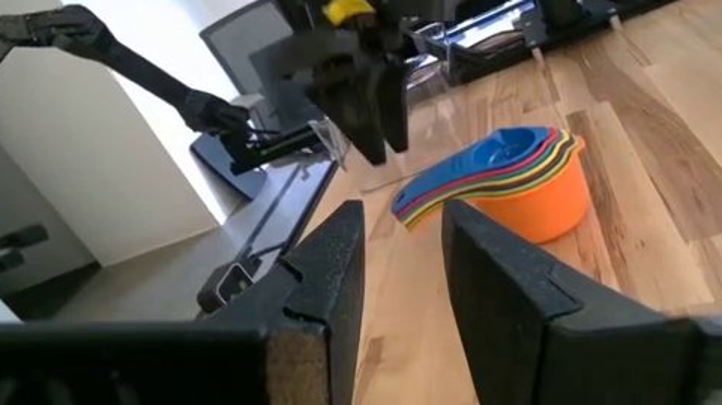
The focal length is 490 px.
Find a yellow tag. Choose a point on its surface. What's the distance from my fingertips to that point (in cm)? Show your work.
Where the fingertips would meet: pixel (410, 220), depth ≈ 10.9 cm
Yellow tag: pixel (347, 6), depth ≈ 34.2 cm
Ahead = object depth - fingertip depth = 34.2 - 10.9 = 23.3 cm
Right of the fingertips ≈ -2.2 cm
Down from the fingertips ≈ -11.0 cm
Straight-line distance = sqrt(ahead^2 + right^2 + down^2) = sqrt(23.3^2 + (-2.2)^2 + (-11.0)^2) = 25.9 cm
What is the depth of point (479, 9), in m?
1.09
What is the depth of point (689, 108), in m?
0.42
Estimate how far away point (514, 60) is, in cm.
73.4
